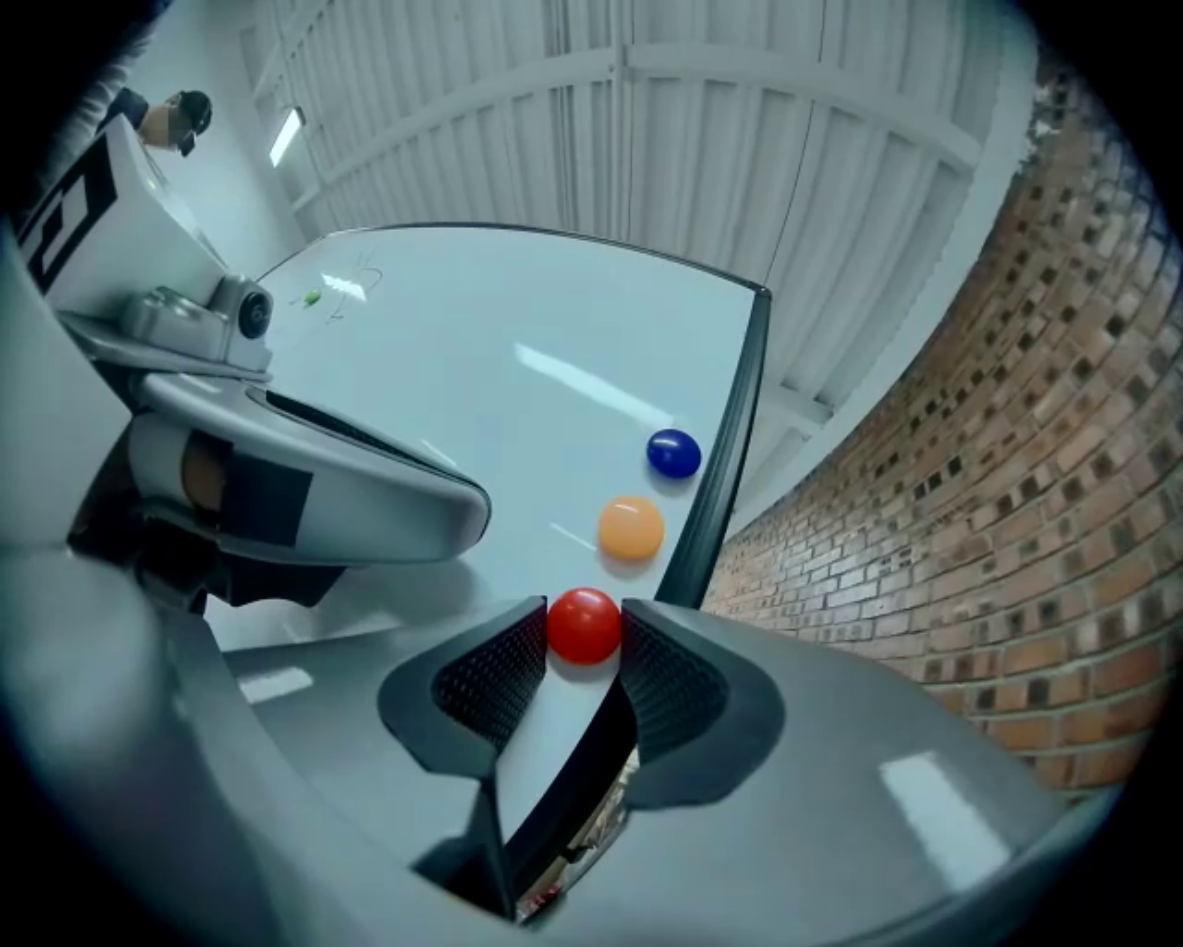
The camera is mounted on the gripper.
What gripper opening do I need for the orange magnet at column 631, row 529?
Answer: Somewhere near 1.1 in.
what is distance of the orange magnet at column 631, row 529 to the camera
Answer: 4.7 in.
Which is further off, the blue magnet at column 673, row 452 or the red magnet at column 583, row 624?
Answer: It's the blue magnet.
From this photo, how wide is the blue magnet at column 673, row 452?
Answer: 1.1 in, roughly.
